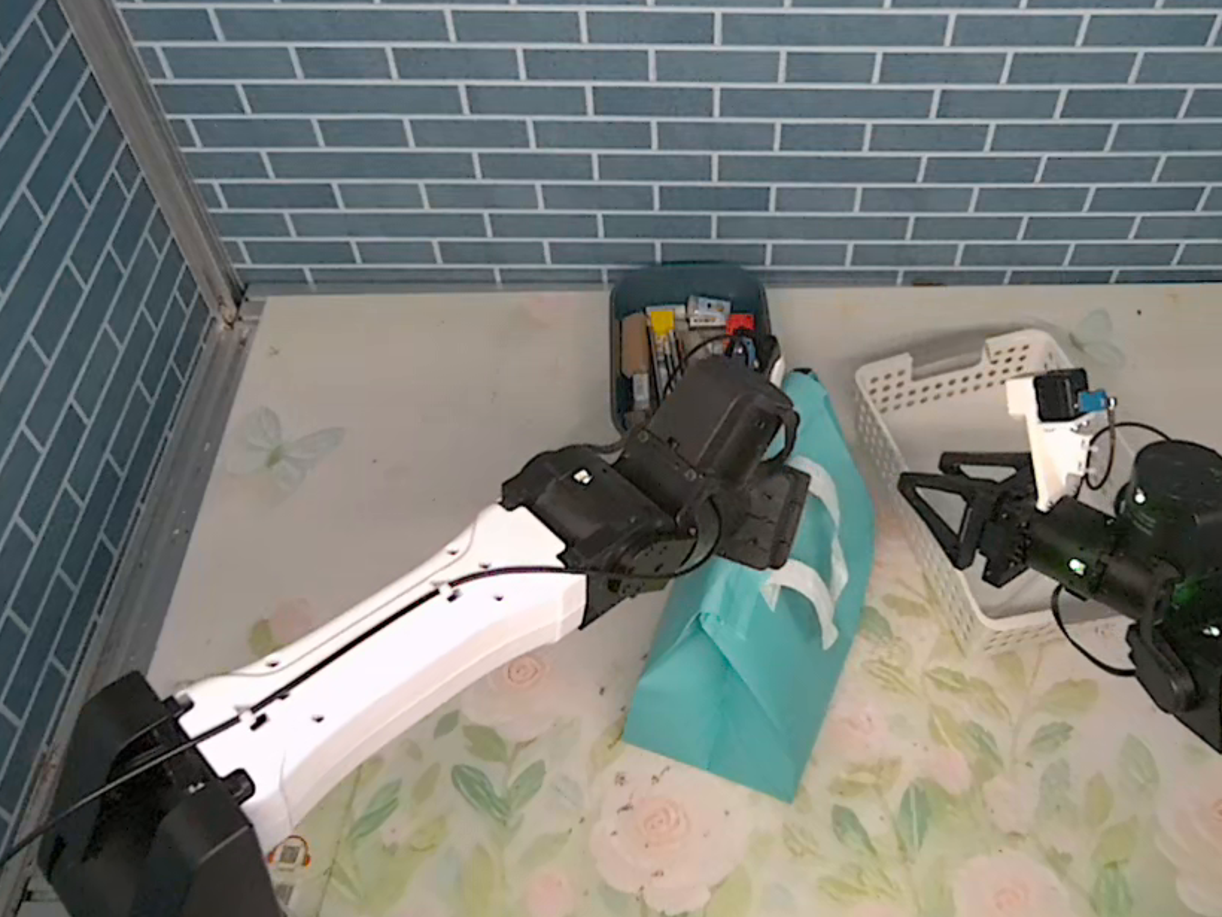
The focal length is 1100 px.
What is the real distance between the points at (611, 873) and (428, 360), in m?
0.574
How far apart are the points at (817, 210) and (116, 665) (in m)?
0.805
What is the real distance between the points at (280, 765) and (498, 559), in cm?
12.9
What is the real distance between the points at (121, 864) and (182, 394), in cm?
83.8
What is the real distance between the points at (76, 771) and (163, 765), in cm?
4.0
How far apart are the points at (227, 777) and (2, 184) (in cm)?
66.6
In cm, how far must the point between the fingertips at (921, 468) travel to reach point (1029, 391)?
11.6
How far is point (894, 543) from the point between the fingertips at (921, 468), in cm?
22.9
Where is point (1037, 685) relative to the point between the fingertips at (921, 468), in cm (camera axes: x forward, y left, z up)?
12.3, -12.4, -19.5
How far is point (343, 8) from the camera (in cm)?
100.4
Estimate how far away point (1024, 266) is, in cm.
125.5
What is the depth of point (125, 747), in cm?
43.0
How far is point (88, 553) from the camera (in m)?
1.014
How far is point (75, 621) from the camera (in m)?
0.983
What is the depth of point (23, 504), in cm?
90.5
